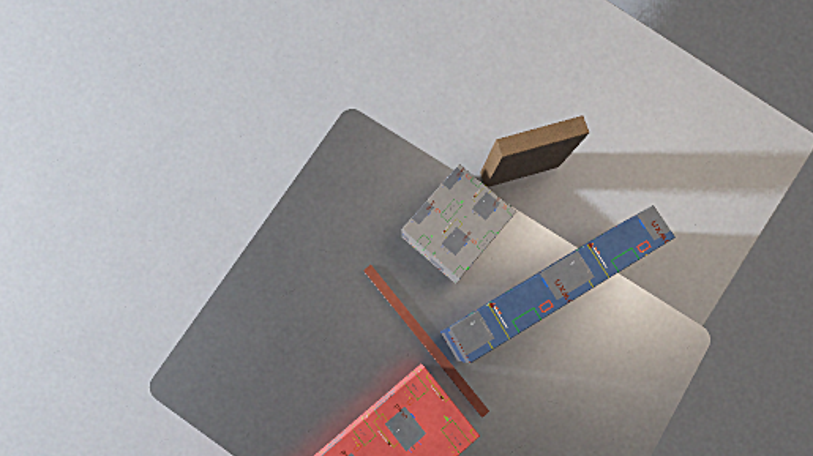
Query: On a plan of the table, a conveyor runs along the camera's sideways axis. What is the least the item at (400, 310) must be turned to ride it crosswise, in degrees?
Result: About 44 deg.
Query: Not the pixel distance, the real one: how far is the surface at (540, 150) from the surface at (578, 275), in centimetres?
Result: About 14.1 centimeters.
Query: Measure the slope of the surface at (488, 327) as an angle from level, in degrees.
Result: About 0 deg.
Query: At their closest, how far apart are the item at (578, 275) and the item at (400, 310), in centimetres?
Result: About 0.8 centimeters.
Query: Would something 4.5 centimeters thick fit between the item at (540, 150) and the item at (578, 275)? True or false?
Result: True.
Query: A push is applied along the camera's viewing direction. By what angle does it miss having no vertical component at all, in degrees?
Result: About 80 deg.
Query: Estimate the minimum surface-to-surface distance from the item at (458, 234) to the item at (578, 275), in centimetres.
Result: About 3.9 centimeters.
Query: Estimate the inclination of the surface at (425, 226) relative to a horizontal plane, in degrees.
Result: About 0 deg.
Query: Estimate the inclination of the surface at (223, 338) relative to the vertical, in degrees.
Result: About 90 deg.
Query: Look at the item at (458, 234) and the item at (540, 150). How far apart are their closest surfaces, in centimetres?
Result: About 1.2 centimeters.
